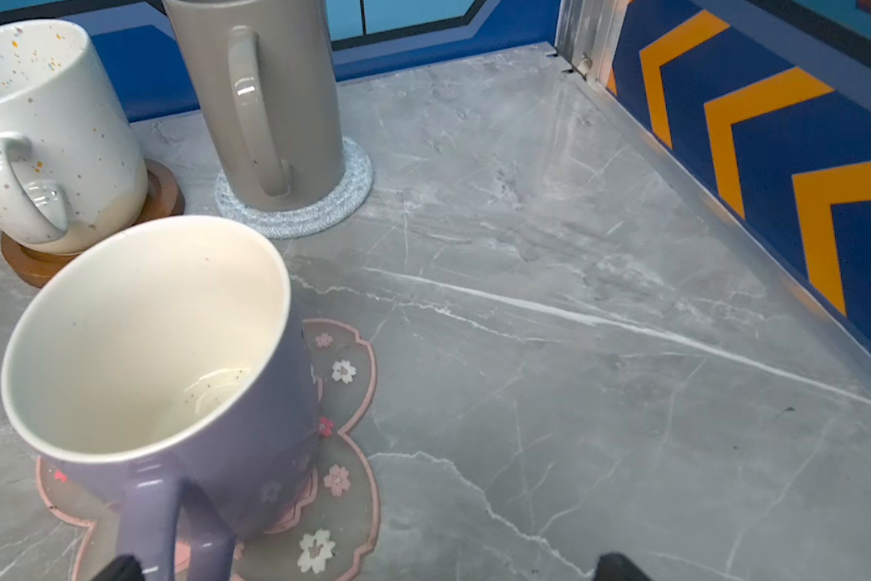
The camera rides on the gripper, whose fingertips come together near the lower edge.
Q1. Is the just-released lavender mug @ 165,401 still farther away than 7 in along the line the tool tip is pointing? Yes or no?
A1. no

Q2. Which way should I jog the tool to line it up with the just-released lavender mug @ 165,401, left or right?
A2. The answer is left.

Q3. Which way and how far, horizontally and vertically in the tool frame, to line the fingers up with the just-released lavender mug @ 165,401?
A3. Go 3.4 in to the left and 2.1 in down.

